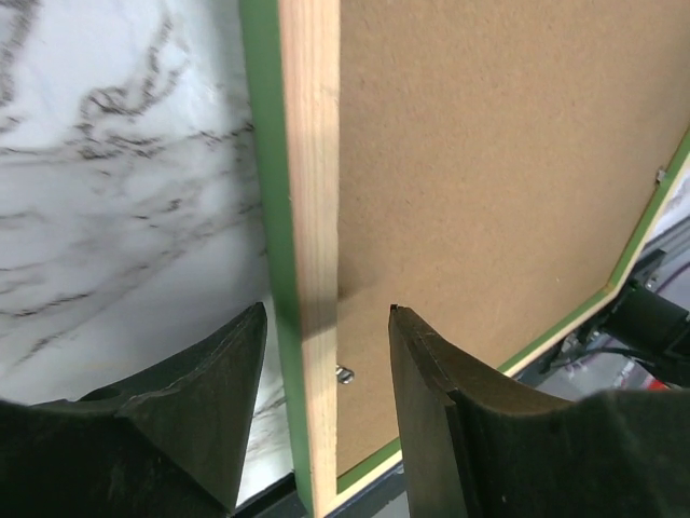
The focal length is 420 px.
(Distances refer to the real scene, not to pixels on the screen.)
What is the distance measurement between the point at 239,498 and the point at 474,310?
0.161 metres

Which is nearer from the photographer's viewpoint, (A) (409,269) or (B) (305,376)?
(B) (305,376)

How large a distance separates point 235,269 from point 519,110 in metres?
0.129

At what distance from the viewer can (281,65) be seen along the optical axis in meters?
0.091

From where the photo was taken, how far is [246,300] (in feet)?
0.476

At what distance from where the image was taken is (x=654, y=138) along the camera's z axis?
0.933ft

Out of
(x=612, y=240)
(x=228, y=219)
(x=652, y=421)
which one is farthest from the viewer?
(x=612, y=240)

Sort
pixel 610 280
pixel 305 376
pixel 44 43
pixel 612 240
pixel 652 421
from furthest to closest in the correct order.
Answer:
1. pixel 610 280
2. pixel 612 240
3. pixel 305 376
4. pixel 44 43
5. pixel 652 421

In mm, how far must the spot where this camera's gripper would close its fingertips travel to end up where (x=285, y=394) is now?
59

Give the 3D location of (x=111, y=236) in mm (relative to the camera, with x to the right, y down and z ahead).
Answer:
(-60, -7, 107)

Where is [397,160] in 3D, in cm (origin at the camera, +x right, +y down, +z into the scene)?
(1.7, -3.5, 14.3)

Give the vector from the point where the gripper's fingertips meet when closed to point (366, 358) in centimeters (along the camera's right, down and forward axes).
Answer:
(1.5, 2.5, 4.7)

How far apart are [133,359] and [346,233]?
0.259 ft

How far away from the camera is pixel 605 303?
39.9 cm

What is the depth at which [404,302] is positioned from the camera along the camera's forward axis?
19.2 cm

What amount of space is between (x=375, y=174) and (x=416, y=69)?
0.034m

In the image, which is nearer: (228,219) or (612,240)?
(228,219)

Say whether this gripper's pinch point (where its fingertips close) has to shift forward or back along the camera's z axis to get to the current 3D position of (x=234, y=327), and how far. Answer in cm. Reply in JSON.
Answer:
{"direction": "back", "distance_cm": 3.2}

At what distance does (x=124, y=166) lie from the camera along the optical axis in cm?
10.0

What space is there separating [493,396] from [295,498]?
225 millimetres

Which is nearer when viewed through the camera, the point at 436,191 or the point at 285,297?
the point at 285,297

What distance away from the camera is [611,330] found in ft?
1.460

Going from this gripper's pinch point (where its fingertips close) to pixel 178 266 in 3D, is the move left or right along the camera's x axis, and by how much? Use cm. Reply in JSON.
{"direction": "left", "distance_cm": 4.3}

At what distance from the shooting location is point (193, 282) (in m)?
0.128

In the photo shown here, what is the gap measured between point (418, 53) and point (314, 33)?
4.8cm

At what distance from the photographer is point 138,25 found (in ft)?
0.286

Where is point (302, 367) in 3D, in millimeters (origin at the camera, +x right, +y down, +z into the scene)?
(-17, 38, 154)
